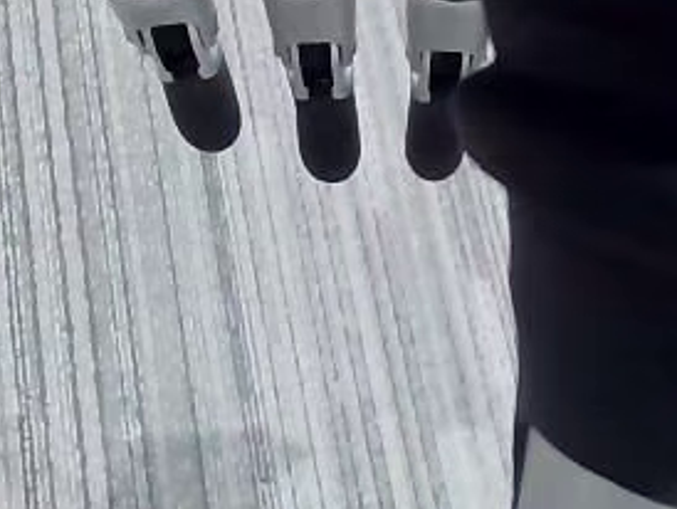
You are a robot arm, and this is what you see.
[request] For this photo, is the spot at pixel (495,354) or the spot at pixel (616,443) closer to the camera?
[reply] Pretty sure it's the spot at pixel (616,443).
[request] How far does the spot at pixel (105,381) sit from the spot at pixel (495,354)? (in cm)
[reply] Approximately 22.7 centimetres.
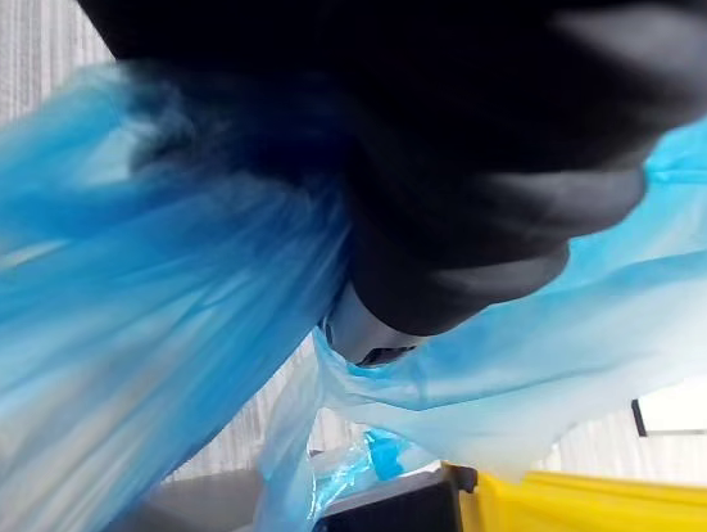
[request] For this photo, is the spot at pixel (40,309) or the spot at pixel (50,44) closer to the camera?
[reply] Pretty sure it's the spot at pixel (40,309).
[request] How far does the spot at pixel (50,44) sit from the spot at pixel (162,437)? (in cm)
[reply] Approximately 78.5 centimetres.
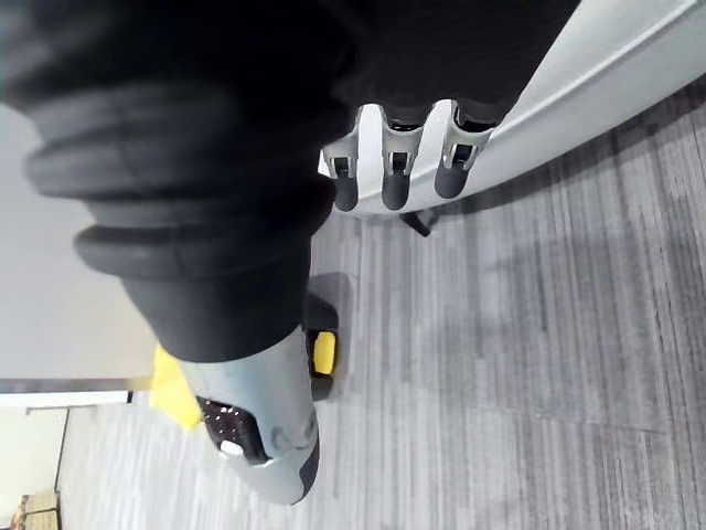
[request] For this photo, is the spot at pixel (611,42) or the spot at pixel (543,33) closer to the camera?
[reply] Pretty sure it's the spot at pixel (543,33).
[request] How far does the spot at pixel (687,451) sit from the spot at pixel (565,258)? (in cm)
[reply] Approximately 32.2 centimetres.
